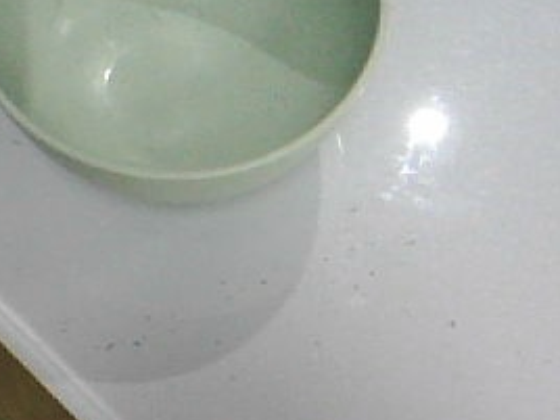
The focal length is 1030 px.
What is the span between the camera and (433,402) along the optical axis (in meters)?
0.340

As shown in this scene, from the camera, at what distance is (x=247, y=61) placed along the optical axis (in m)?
0.384

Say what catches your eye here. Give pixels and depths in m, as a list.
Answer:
- green bowl (176, 7): 0.386 m

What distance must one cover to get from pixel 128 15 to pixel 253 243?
9.7 centimetres

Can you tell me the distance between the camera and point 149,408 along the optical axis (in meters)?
0.332

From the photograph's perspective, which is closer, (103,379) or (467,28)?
(103,379)

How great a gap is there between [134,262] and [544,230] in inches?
5.72

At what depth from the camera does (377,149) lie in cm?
38.1

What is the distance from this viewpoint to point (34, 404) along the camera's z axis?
3.656 feet

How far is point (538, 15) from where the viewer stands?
414 mm

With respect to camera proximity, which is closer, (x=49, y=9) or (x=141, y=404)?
(x=141, y=404)

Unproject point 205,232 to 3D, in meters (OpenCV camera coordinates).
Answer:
(-0.026, 0.008, 0.361)

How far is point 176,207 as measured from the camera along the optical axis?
0.363 metres

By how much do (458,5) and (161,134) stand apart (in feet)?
0.429

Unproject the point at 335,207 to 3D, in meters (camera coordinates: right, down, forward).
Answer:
(0.020, -0.001, 0.369)

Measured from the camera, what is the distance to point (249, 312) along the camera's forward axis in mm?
349

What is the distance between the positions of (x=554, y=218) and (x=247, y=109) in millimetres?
117
